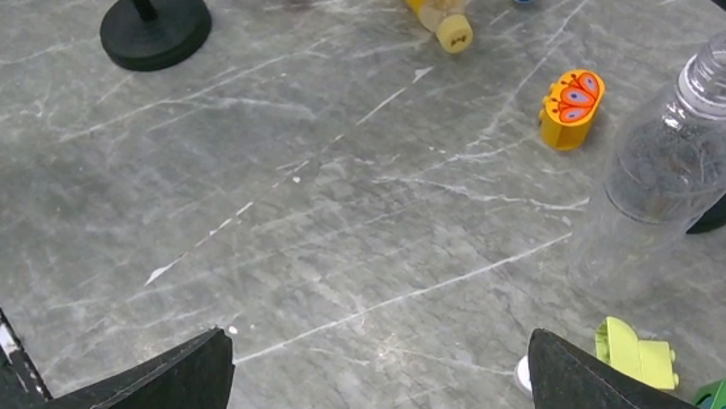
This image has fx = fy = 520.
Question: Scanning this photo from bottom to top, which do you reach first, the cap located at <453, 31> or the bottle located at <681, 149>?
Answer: the bottle

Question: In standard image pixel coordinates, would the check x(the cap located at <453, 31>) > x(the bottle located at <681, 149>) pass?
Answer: no

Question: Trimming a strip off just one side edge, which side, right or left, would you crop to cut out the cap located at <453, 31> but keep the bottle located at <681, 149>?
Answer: left

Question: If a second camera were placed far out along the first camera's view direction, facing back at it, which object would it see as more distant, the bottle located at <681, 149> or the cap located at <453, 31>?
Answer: the bottle

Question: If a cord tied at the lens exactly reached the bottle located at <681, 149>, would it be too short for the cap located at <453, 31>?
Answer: yes

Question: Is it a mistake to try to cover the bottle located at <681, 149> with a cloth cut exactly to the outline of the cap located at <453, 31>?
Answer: yes

